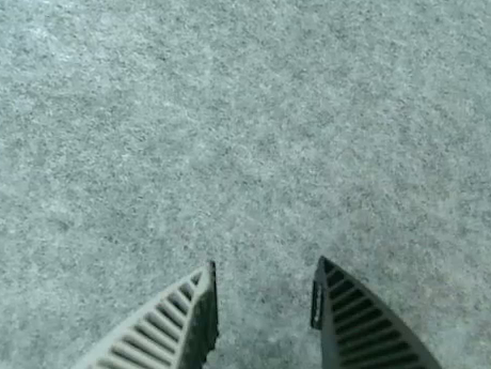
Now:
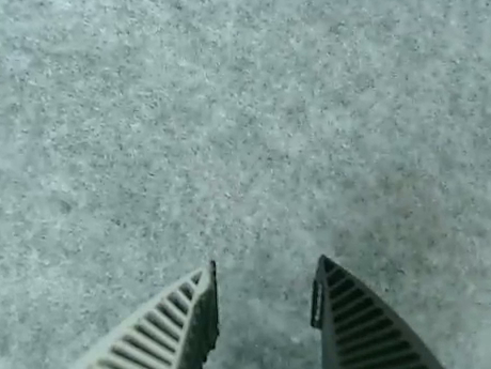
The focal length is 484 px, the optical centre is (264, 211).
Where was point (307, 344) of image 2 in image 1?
[283, 345]
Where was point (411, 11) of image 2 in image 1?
[363, 60]
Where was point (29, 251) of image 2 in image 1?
[29, 266]
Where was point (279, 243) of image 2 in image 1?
[254, 255]
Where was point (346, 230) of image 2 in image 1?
[314, 243]
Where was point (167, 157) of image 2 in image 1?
[153, 182]
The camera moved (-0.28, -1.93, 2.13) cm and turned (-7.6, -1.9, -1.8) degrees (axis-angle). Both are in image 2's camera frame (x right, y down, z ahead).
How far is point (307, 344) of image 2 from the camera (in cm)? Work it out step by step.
Same point in image 1: (283, 345)
Lens distortion: small
Without the rotation = (283, 345) rotated by (7.6, 1.9, 1.8) degrees = (295, 279)
Disparity in y = 279 − 344 = -65 px
Pixels from centre = 279 − 211 = 68 px
Depth = (focal length × move down − pixels from centre × move ahead) ÷ disparity = (484 × (-1.93) − 68 × 2.13) ÷ (-65) = (-934.12 − 144.84) ÷ (-65) = -1078.96 ÷ (-65) = 16.6 cm
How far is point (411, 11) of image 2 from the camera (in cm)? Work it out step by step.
Same point in image 1: (363, 60)
Lens distortion: small
Without the rotation = (363, 60) rotated by (7.6, 1.9, 1.8) degrees = (392, -12)
Disparity in y = -12 − 11 = -23 px
Pixels from centre = -12 − 211 = -223 px
Depth = (focal length × move down − pixels from centre × move ahead) ÷ disparity = (484 × (-1.93) − (-223) × 2.13) ÷ (-23) = (-934.12 − (-474.99)) ÷ (-23) = -459.13 ÷ (-23) = 20.0 cm
